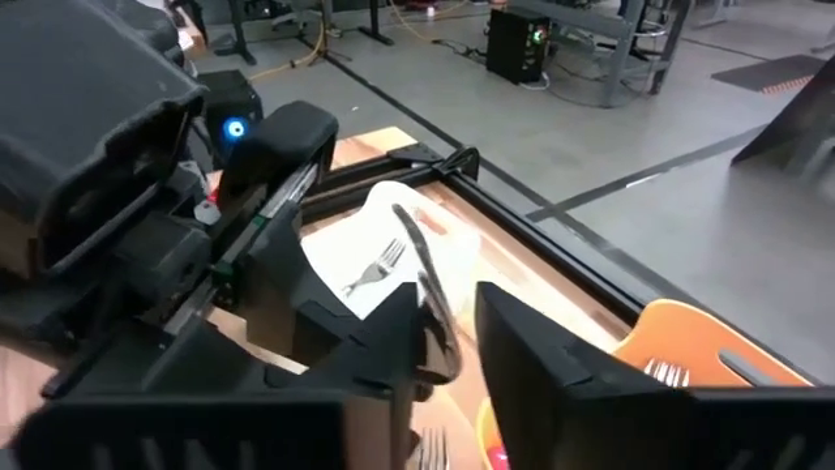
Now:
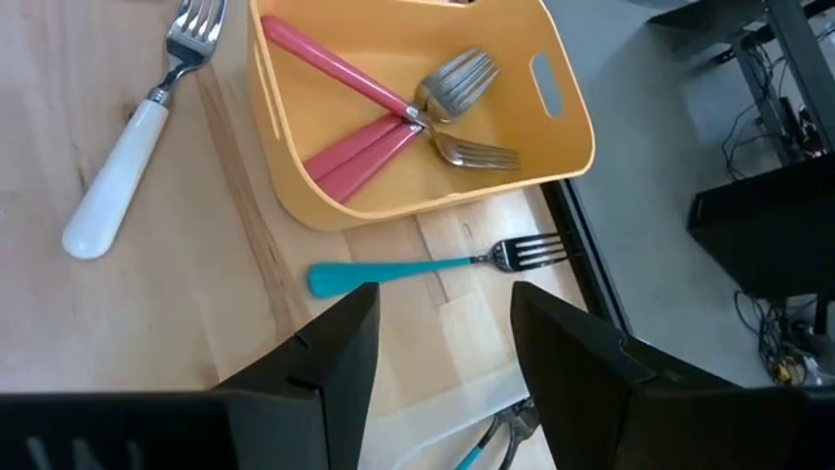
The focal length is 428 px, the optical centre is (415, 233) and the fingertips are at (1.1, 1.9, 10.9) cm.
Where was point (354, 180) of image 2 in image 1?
out of view
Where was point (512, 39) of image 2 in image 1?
[686, 347]
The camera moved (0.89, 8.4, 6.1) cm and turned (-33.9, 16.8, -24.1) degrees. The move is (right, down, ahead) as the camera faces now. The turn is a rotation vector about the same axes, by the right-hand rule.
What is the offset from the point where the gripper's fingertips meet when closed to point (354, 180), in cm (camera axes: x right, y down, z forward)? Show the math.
In image 1: out of view, so can't triangulate
Depth ≈ 25.3 cm
Right of the camera = (x − centre x) × depth ÷ focal length = (354 − 415) × 25.3 ÷ 428 = -3.6 cm
Down from the camera = (y − centre y) × depth ÷ focal length = (180 − 233) × 25.3 ÷ 428 = -3.1 cm
Offset = (right, down, depth) − fingertips = (-3.6, -3.1, 25.3) − (1.1, 1.9, 10.9) = (-4.7, -5.0, 14.4) cm
Between the fingers? no
